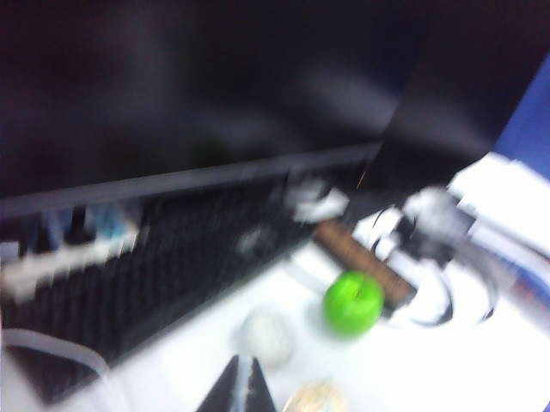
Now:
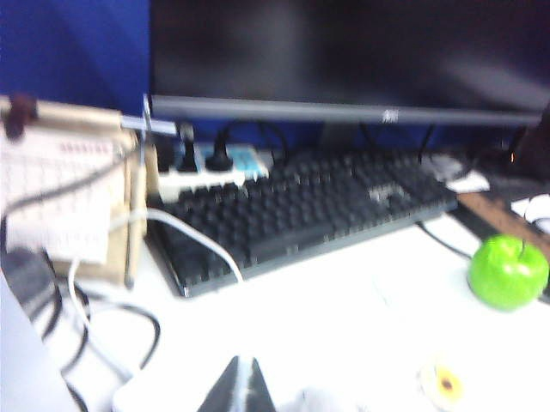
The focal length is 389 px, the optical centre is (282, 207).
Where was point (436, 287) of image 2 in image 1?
[299, 326]
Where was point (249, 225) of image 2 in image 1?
[116, 310]
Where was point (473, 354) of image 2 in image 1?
[329, 388]
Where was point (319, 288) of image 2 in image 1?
[194, 356]
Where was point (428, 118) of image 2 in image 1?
[283, 167]
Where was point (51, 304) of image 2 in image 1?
out of view
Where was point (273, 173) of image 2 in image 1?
[141, 238]
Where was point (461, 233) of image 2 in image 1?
[322, 260]
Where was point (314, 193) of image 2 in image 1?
[183, 255]
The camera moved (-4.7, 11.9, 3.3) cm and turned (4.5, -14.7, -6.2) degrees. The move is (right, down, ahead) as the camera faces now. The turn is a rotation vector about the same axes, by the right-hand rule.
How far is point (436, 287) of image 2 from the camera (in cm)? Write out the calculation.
Match in image 1: (299, 326)
Lens distortion: small
Without the rotation = (299, 326) rotated by (-4.5, 14.7, 6.2) degrees = (388, 373)
Shift in y = 373 − 287 = 86 px
Pixels from centre = 373 − 207 = 166 px
Depth = (focal length × move down − pixels from centre × move ahead) / shift = (389 × 11.9 − 166 × 3.3) / 86 = (4629.1 − 547.8) / 86 = 4081.3 / 86 = 47.5 cm
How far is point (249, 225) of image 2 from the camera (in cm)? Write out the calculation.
Match in image 1: (116, 310)
Lens distortion: small
Without the rotation = (116, 310) rotated by (-4.5, 14.7, 6.2) degrees = (211, 322)
Shift in y = 322 − 225 = 97 px
Pixels from centre = 322 − 207 = 115 px
Depth = (focal length × move down − pixels from centre × move ahead) / shift = (389 × 11.9 − 115 × 3.3) / 97 = (4629.1 − 379.5) / 97 = 4249.6 / 97 = 43.8 cm
